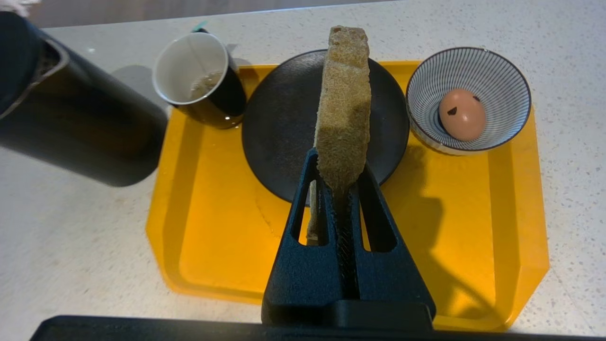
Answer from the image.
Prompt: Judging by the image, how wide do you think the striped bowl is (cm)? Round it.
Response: 12 cm

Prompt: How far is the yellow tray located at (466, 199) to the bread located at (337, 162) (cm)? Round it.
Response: 29 cm

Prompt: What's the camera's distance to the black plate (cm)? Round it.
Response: 38 cm

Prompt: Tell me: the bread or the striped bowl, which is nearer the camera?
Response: The bread

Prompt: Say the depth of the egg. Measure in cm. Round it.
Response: 32 cm

